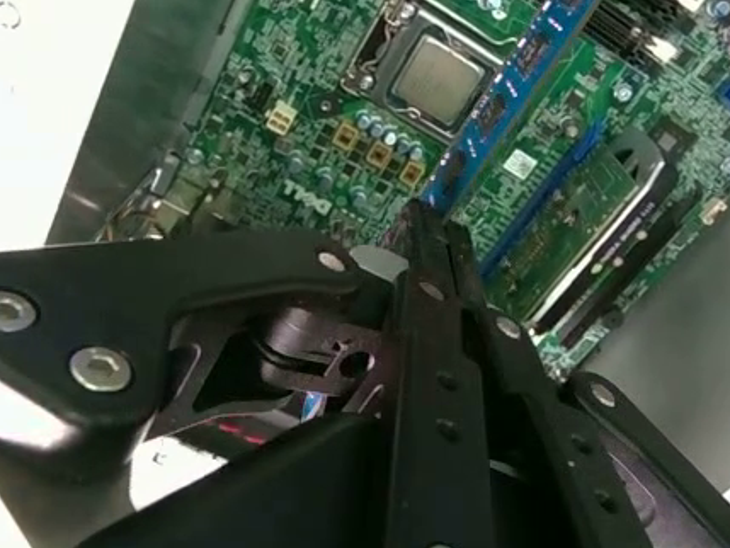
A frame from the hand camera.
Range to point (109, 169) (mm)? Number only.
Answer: 238
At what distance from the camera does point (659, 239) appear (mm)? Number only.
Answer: 335
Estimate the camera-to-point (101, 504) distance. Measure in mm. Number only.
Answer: 73
